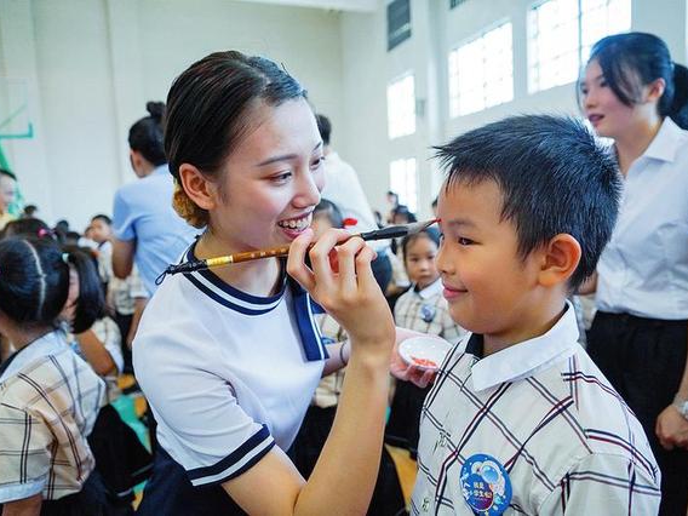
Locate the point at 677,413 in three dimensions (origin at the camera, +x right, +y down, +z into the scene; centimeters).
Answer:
(83, 39, 127)

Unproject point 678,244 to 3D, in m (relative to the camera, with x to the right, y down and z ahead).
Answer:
(0.86, -0.04, 1.31)

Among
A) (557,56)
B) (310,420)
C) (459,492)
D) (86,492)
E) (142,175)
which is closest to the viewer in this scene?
(459,492)

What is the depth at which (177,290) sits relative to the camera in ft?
2.72

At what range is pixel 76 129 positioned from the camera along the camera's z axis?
30.3ft

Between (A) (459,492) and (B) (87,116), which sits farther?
(B) (87,116)

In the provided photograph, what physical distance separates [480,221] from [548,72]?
251 inches

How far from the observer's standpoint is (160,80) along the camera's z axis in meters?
9.76

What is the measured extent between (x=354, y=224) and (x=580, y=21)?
4975mm

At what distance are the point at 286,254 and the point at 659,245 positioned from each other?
1.05m

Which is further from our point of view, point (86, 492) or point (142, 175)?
point (142, 175)

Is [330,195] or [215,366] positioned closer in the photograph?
[215,366]

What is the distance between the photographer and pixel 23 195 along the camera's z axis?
8757 millimetres

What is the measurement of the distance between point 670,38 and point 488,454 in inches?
193

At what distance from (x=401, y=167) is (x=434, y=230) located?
272 inches

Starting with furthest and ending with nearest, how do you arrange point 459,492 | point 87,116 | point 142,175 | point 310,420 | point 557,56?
point 87,116
point 557,56
point 142,175
point 310,420
point 459,492

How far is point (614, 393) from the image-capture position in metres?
0.75

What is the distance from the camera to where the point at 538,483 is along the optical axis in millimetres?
699

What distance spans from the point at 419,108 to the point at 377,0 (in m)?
2.63

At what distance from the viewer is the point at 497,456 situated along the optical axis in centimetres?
75

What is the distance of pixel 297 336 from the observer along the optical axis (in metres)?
0.98

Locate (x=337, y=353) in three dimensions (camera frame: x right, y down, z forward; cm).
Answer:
(-1, 21, 113)

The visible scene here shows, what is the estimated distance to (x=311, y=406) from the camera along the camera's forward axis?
71.5 inches
